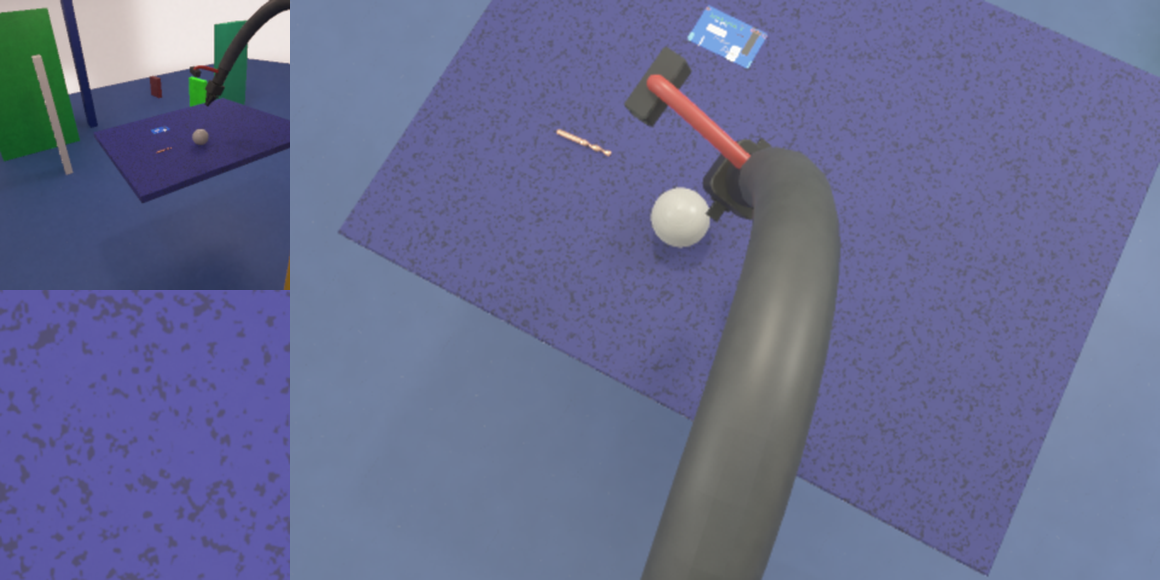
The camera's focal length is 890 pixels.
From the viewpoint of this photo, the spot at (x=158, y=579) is 311 mm away.
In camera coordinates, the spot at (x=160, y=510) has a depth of 312 mm.
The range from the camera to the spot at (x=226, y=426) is 321 mm.
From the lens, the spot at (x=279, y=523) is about 328 mm away.
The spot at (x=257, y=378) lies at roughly 326 mm from the camera.
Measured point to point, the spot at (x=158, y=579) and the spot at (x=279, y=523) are 49 mm apart.
